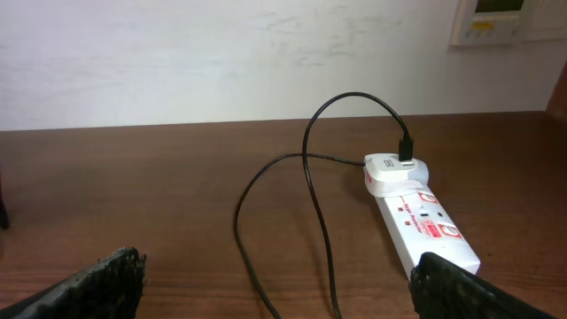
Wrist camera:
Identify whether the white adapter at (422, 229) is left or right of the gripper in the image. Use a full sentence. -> The white adapter at (422, 229) lies to the gripper's right.
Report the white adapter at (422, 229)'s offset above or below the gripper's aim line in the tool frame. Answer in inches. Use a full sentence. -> The up/down offset of the white adapter at (422, 229) from the tool axis, in the tool frame, is 4.6 in down.
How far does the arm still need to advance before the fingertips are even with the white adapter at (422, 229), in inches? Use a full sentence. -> Projected onto the approach axis, the distance from the fingertips to the white adapter at (422, 229) comes to 6.6 in.
